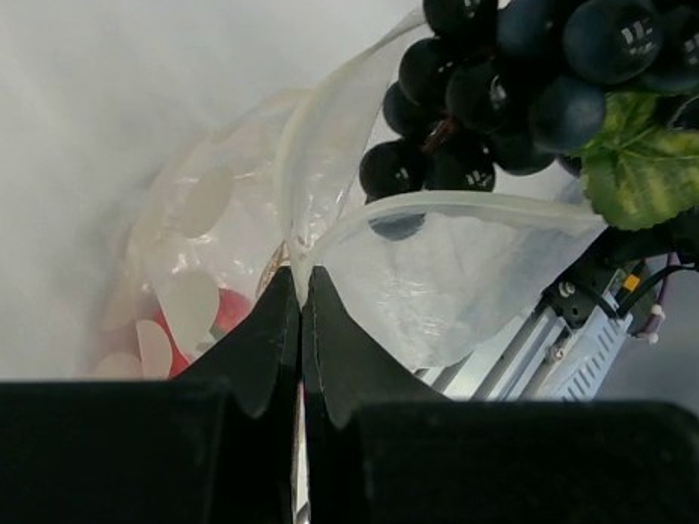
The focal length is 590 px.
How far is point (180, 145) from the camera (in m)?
0.345
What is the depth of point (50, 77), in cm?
31.6
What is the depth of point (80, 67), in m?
0.327
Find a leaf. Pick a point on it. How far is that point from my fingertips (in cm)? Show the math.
Where the fingertips would meet: pixel (301, 282), depth ≈ 14.9 cm
Leaf: pixel (646, 175), depth ≈ 14.8 cm
Forward = object depth − fingertip depth = 14.8 − 14.9 = -0.1 cm
Right of the fingertips ≈ 8.8 cm
Down from the fingertips ≈ -2.7 cm
Straight-line distance = √(forward² + right² + down²) = √((-0.1)² + 8.8² + (-2.7)²) = 9.2 cm
